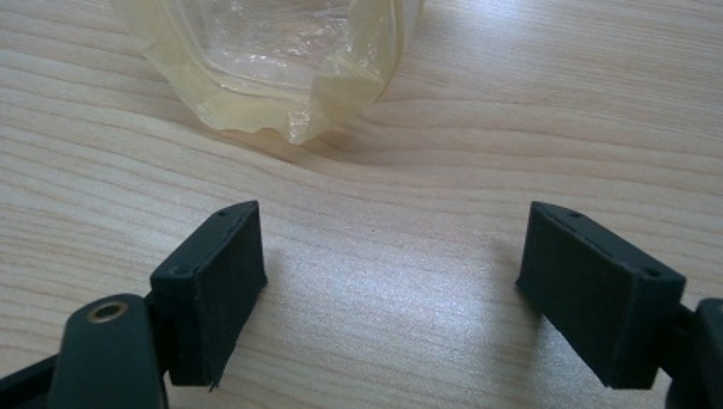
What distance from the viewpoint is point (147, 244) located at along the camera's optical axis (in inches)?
4.35

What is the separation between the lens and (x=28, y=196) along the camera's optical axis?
118mm

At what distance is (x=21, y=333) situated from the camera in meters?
0.098

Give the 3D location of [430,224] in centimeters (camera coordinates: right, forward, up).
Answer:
(2.1, 11.4, -0.6)

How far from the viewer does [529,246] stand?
8.7 cm

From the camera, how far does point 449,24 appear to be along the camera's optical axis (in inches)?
6.29

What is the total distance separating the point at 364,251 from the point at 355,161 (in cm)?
3.3

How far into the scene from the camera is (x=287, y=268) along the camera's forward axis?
0.107 meters

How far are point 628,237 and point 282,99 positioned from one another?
12.4cm

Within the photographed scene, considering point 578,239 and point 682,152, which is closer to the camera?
point 578,239

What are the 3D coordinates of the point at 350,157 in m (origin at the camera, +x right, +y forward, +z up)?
(-0.004, 0.126, 0.016)

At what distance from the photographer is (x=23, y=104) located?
0.452 ft

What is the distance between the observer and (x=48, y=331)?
0.098 m

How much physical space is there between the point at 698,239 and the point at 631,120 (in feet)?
0.155

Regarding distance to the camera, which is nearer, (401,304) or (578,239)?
(578,239)

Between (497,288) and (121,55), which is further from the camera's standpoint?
(121,55)

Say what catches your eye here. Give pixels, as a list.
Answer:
- crumpled yellowish clear plastic bag (273, 58)

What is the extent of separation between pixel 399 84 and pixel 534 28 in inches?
2.72
